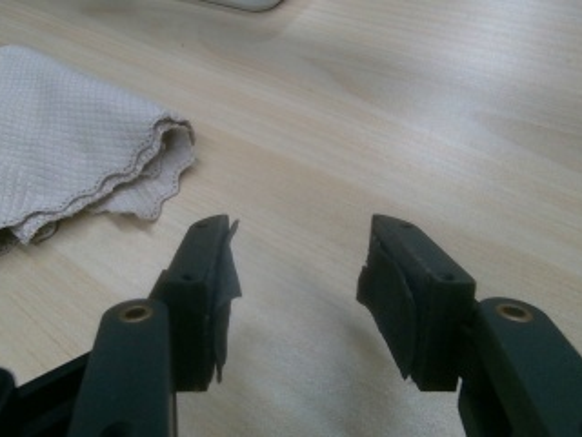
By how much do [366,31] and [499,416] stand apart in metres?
0.21

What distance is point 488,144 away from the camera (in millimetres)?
168

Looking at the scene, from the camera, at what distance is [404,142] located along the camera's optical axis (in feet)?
0.55

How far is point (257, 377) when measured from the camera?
110 mm

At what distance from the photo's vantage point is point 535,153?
16.5 cm

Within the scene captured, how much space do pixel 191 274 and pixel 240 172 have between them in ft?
0.30

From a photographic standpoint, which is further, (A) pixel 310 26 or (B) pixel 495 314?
(A) pixel 310 26

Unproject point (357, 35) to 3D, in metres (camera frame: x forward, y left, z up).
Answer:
(0.224, -0.037, 0.102)

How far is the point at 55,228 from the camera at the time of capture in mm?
139

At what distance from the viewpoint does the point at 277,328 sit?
0.12 meters

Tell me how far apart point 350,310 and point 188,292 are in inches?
2.64

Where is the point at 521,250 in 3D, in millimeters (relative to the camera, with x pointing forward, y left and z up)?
(136, -76, -11)

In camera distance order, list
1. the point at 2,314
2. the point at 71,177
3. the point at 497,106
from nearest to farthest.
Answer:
the point at 2,314 → the point at 71,177 → the point at 497,106

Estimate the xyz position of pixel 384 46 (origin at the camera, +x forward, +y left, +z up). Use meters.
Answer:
(0.216, -0.050, 0.093)

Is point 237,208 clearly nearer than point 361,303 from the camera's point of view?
No

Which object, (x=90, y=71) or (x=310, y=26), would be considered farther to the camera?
(x=310, y=26)

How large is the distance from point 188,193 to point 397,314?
0.319ft

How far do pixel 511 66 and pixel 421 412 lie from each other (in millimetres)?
177

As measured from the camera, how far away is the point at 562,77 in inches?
7.77

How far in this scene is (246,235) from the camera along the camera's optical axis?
0.457 ft

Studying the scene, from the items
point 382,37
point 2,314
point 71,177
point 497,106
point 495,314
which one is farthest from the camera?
point 382,37

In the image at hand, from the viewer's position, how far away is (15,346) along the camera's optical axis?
11.3 cm
